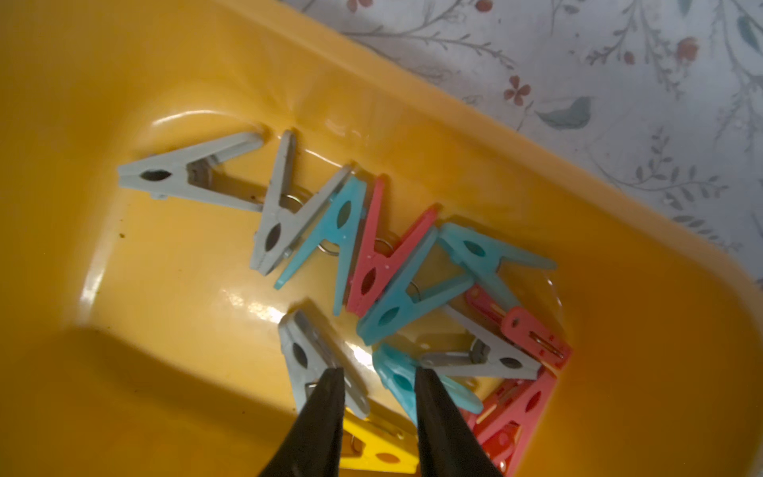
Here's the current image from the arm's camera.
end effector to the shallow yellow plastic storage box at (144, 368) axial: 2.1 centimetres.
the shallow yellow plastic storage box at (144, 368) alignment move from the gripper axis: Left: 11.0 centimetres; down: 2.0 centimetres.
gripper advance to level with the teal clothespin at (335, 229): 4.0 centimetres.
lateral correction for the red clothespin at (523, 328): Right: 6.0 centimetres.
